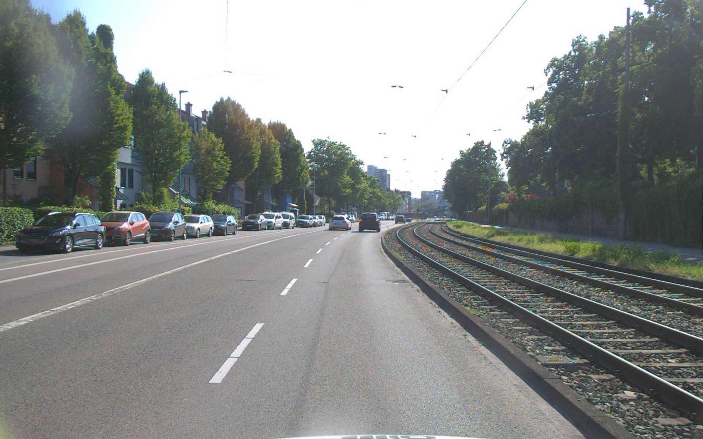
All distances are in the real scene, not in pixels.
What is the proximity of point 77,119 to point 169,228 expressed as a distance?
304 inches

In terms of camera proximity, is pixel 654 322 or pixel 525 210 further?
pixel 525 210

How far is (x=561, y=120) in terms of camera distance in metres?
47.3

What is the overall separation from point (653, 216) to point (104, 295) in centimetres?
2759

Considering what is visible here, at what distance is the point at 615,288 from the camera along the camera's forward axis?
1267 cm

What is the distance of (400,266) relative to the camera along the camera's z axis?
18.2 metres

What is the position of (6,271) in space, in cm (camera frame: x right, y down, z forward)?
(-925, 141, 1557)

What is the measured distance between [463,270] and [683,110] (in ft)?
81.3

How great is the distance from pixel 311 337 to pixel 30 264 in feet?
45.4

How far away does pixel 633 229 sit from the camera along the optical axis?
106 feet

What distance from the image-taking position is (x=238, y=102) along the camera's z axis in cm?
6321

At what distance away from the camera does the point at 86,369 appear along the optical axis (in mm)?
5748

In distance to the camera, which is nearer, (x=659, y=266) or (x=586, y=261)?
(x=659, y=266)

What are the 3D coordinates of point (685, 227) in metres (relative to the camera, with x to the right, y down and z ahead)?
(14.68, 0.48, 26.42)

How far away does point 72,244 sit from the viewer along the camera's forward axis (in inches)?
882

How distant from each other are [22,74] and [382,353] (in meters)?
23.4

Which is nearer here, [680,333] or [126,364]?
[126,364]

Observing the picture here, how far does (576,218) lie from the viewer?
44265 millimetres

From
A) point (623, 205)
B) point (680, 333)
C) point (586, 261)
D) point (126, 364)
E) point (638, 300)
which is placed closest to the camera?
point (126, 364)

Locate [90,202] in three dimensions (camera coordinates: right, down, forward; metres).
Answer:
(-14.49, -0.70, 32.09)

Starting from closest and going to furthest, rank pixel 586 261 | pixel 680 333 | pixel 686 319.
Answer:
pixel 680 333 < pixel 686 319 < pixel 586 261

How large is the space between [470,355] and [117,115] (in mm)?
29242

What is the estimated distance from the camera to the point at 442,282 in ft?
43.2
